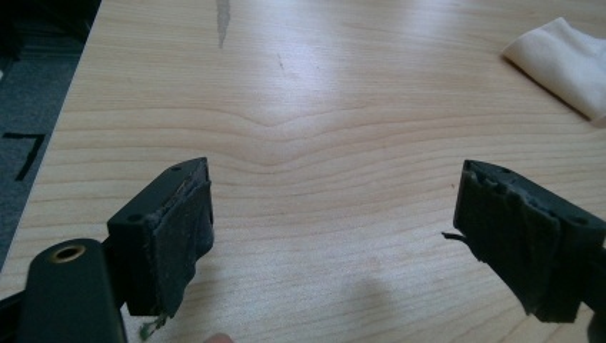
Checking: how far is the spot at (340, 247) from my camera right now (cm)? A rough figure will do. about 12 centimetres
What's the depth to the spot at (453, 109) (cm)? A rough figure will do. about 19 centimetres
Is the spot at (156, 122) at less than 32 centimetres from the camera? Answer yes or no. yes
